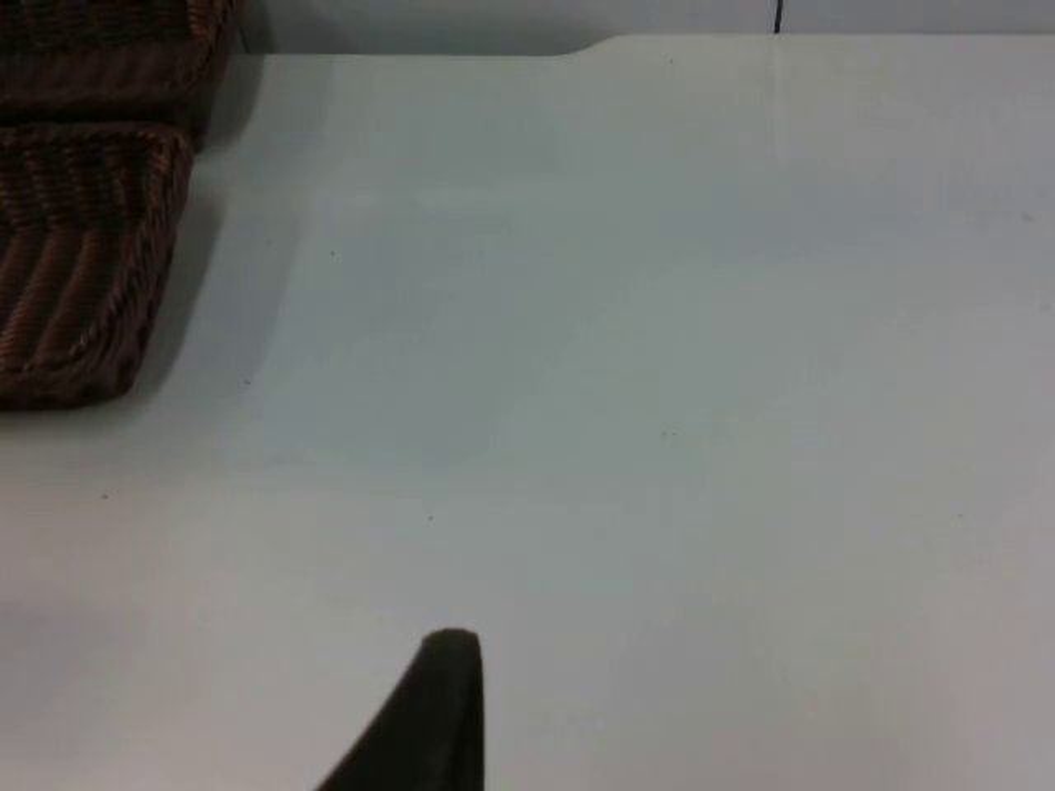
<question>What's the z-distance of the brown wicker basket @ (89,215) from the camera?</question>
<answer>597 mm</answer>
